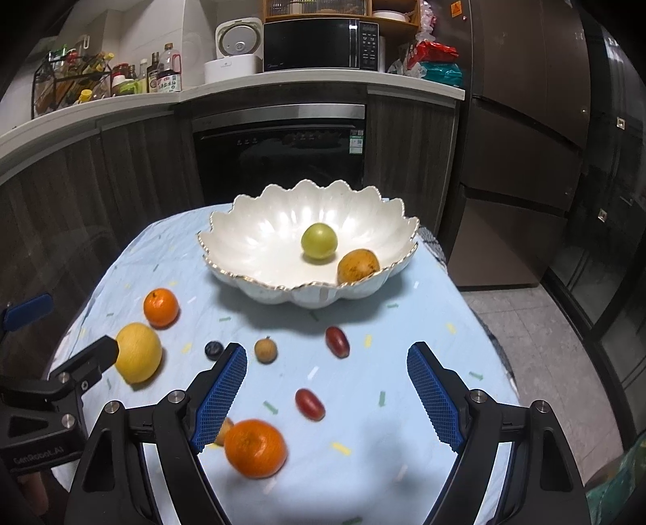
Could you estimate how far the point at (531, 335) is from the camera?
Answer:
It's 78.4cm away.
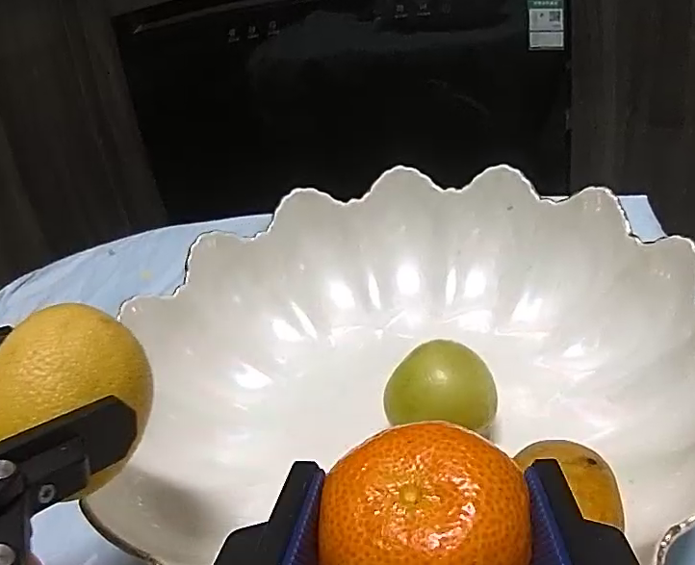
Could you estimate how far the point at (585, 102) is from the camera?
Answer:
It's 69.1cm away.
